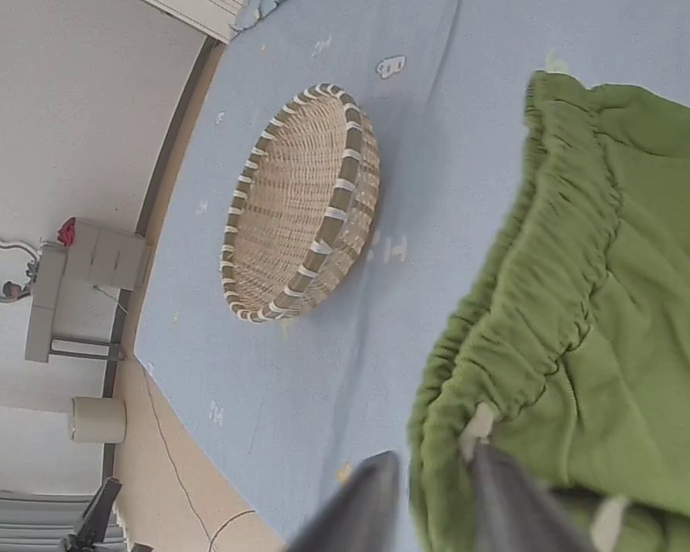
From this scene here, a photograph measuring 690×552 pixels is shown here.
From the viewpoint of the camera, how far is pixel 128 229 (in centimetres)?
308.0

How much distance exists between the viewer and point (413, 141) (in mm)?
406

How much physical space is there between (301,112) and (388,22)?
18.3cm

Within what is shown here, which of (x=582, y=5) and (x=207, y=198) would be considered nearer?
(x=582, y=5)

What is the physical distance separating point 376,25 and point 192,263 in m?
0.576

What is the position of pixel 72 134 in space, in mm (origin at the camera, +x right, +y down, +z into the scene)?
(-2002, -962, 2553)

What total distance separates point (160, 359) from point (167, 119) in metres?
2.838

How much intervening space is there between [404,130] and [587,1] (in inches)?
9.12

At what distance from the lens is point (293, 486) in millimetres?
446

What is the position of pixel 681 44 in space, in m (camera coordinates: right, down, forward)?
(0.252, -0.179, 0.206)

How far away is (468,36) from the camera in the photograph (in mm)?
377

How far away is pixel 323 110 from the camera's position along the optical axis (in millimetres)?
476

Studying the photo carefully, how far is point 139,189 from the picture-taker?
3.061 meters

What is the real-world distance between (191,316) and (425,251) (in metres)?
0.560

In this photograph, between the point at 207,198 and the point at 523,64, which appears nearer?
the point at 523,64

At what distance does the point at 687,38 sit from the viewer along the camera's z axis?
20.2 centimetres

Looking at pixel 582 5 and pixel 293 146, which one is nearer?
pixel 582 5

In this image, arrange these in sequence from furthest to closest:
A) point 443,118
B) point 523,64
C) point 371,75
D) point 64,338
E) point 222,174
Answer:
point 64,338
point 222,174
point 371,75
point 443,118
point 523,64

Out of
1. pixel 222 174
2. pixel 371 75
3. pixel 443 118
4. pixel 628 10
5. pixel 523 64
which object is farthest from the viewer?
pixel 222 174

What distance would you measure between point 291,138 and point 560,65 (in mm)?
358

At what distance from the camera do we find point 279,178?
565 millimetres

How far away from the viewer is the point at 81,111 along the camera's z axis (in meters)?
2.555

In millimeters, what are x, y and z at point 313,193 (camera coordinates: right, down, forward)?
(-44, -109, 532)
